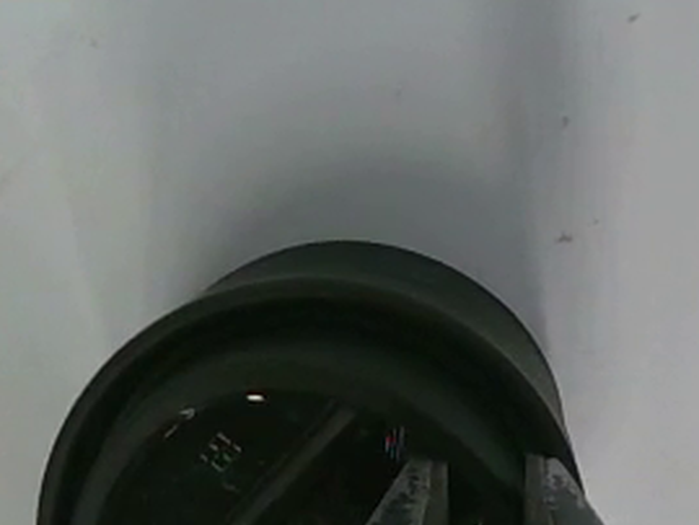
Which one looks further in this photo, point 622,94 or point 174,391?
point 622,94

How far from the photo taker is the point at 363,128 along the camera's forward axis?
0.20 m

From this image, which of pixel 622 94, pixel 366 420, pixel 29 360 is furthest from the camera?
pixel 29 360

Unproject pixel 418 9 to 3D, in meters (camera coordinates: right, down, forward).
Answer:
(0.013, -0.045, 0.187)

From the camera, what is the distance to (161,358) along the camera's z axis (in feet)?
0.53

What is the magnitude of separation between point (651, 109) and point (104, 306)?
11.5 centimetres

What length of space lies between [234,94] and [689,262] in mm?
92

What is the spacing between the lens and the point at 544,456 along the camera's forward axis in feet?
0.47

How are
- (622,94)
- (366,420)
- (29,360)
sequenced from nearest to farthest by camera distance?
1. (366,420)
2. (622,94)
3. (29,360)

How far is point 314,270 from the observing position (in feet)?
0.62

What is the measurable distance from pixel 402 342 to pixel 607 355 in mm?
60

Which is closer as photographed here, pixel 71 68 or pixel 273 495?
pixel 273 495

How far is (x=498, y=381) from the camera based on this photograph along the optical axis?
0.512 feet

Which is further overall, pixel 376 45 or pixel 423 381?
pixel 376 45

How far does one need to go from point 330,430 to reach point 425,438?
0.02 metres

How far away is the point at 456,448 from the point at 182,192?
0.09 meters

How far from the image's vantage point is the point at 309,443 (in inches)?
6.04

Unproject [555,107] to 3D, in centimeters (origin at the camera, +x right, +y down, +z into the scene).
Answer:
(3.8, -2.9, 18.8)

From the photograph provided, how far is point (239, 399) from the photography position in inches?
6.10

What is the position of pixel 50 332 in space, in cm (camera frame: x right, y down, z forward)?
(-6.1, 1.5, 21.8)

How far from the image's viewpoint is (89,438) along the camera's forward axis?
16.3 cm

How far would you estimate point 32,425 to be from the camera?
225 millimetres

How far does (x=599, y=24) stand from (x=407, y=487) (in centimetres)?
9.9
